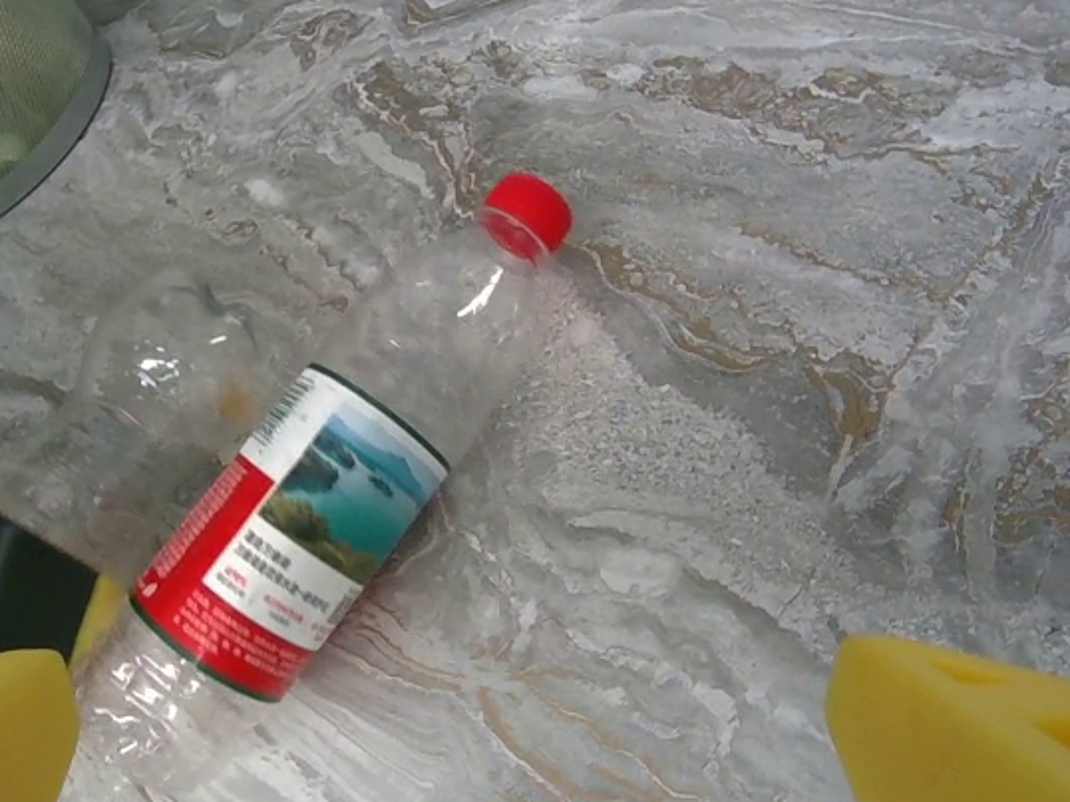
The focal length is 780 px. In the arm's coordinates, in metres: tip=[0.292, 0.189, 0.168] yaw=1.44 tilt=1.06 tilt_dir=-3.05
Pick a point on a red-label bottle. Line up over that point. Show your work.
Red-label bottle: pixel (325, 516)
Where the gripper would land: (657, 795)
Gap right in the image ≈ -0.076 m
Gap up in the image ≈ 0.074 m
Image right, in the arm's axes = (cos(yaw), sin(yaw)) = (cos(1.44), sin(1.44)) = (0.130, 0.991)
Image up, in the arm's axes = (-sin(yaw), cos(yaw)) = (-0.991, 0.130)
Move = gap right × image right + gap up × image up = -0.076 × (0.130, 0.991) + 0.074 × (-0.991, 0.130) = (-0.083, -0.066) m
New position = tip + move = (0.292, 0.189) + (-0.083, -0.066) = (0.209, 0.123) m
Distance to move = √((-0.083)² + (-0.066)²) = 0.106 m
Lined up before moving (within 0.02 m)? 0.106 ≥ 0.02, so no
